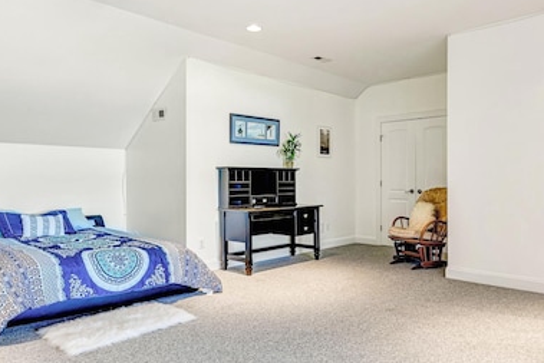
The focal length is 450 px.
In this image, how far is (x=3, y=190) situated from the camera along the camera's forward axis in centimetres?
528

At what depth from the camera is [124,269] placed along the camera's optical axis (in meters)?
3.77

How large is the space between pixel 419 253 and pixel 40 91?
15.2 feet

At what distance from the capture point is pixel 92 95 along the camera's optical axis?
5.17 m

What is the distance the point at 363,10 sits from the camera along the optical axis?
4169 mm

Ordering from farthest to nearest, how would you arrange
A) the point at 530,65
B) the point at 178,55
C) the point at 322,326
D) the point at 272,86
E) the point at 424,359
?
the point at 272,86 → the point at 178,55 → the point at 530,65 → the point at 322,326 → the point at 424,359

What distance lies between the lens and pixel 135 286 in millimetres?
3795

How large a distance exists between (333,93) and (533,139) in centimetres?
343

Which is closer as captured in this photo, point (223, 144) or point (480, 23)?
point (480, 23)

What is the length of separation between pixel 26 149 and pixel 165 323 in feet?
10.6

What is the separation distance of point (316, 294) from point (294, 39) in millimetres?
2786

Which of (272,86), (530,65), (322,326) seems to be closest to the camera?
(322,326)

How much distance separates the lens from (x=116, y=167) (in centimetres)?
616

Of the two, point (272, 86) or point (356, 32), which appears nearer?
point (356, 32)

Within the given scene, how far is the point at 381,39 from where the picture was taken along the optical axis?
5021mm

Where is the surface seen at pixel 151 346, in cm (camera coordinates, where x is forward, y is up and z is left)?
(301, -108, 78)

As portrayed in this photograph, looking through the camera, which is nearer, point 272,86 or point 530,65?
point 530,65

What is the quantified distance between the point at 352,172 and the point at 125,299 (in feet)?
15.3

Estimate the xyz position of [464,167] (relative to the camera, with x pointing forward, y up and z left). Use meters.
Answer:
(4.76, 0.15, -2.06)

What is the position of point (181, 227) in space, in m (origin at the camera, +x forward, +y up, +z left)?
(5.29, -0.53, 1.03)

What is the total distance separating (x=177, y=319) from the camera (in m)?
3.54

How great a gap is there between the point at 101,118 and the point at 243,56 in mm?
1866

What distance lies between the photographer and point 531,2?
3.92 m
